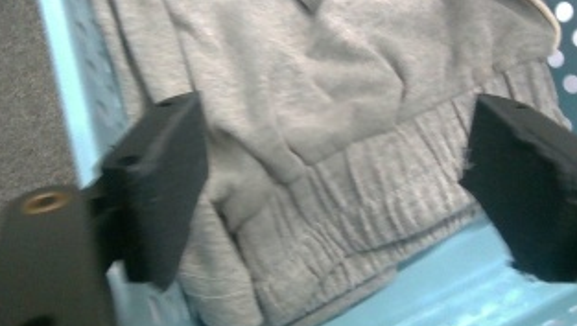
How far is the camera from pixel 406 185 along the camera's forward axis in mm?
148

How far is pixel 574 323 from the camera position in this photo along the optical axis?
0.502 ft

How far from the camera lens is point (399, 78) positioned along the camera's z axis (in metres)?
0.159

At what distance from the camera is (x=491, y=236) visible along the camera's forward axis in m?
0.185

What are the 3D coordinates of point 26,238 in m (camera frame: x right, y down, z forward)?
(-0.042, 0.012, 0.066)

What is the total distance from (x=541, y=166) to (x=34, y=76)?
1.063 metres

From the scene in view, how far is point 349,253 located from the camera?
15.6 centimetres

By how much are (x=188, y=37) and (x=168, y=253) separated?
116 mm

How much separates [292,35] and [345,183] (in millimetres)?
79

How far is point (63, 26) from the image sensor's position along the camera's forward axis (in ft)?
0.386

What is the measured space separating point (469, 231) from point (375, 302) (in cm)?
5.8

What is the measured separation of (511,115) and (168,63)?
0.123 meters

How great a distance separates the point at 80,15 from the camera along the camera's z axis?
13.5 cm

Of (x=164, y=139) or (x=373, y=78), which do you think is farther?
(x=373, y=78)

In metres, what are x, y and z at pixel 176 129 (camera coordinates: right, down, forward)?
(-0.025, -0.007, 0.090)

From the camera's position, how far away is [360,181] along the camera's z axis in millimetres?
148

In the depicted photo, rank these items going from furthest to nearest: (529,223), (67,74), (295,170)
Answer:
(295,170) → (67,74) → (529,223)

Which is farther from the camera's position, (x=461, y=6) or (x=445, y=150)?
(x=461, y=6)

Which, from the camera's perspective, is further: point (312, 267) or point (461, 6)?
point (461, 6)

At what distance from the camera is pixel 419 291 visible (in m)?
0.174

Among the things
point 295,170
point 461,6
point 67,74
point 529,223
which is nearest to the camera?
point 529,223

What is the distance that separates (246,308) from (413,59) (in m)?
0.117

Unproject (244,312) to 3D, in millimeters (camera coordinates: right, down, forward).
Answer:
(-14, 49, 133)
